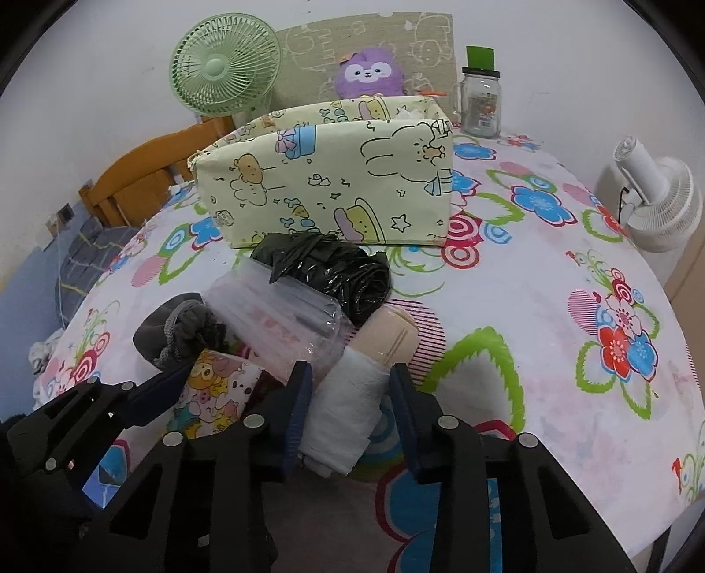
[request] From the viewpoint of someone looking back toward the camera, is the beige roll at x=390, y=337 left of the grey drawstring pouch?
[reply] yes
[request] Would a leftward swipe starting at the white folded bag roll at x=348, y=410, as seen by the camera, head toward the grey drawstring pouch?
[reply] yes
[request] After applying np.flipud to the image, which would appear higher, the white folded bag roll at x=348, y=410 or the black plastic bag roll at x=326, y=273?
[reply] the white folded bag roll
